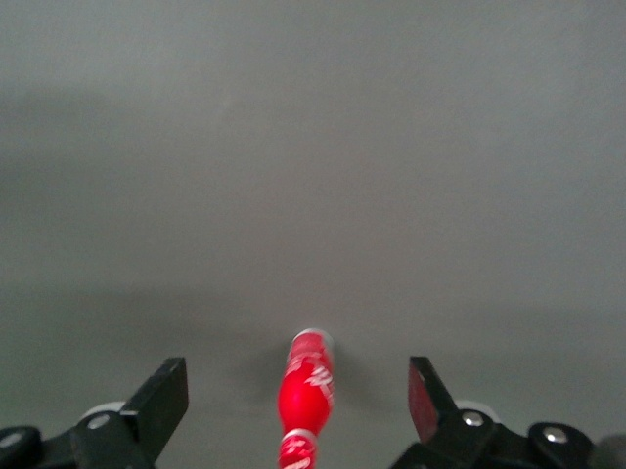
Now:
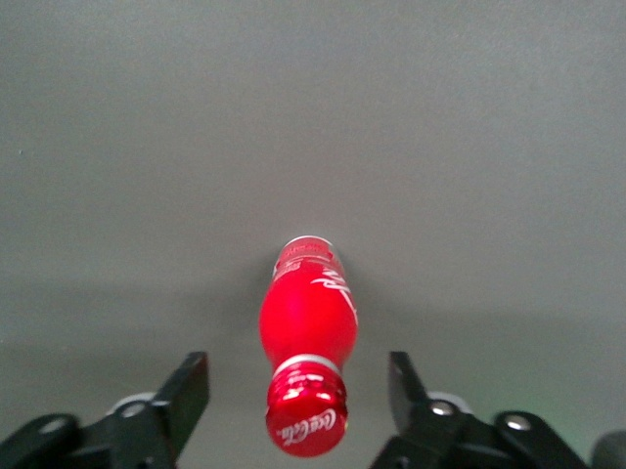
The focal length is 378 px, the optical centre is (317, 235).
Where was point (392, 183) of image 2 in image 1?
[364, 295]
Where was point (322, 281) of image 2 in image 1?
[310, 381]
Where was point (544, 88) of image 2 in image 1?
[463, 232]
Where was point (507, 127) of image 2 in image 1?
[439, 257]
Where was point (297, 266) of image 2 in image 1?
[299, 365]
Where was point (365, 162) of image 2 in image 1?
[345, 283]
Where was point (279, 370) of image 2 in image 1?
[284, 437]
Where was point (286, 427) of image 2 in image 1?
[287, 465]
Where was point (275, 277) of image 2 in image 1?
[286, 373]
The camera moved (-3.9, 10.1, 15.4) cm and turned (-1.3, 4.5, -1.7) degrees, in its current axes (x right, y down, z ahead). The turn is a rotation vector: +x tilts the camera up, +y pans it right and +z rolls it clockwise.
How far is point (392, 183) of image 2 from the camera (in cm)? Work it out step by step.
Same point in image 1: (364, 295)
Lens distortion: small
With the camera's turn undone = (364, 295) rotated by (1.3, -4.5, 1.7) degrees = (332, 287)
Parallax in y = 287 - 183 = 104 px
Pixels from centre = 287 - 235 = 52 px
Depth = (focal length · move down - pixels from centre · move ahead) / parallax = (378 · 10.1 - 52 · 15.4) / 104 = (3817.8 - 800.8) / 104 = 3017 / 104 = 29.0 cm
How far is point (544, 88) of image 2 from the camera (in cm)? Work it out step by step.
Same point in image 1: (463, 232)
Lens distortion: small
With the camera's turn undone = (463, 232) rotated by (1.3, -4.5, 1.7) degrees = (430, 227)
Parallax in y = 227 - 88 = 139 px
Pixels from centre = 227 - 235 = -8 px
Depth = (focal length · move down - pixels from centre · move ahead) / parallax = (378 · 10.1 - (-8) · 15.4) / 139 = (3817.8 - (-123.2)) / 139 = 3941 / 139 = 28.4 cm
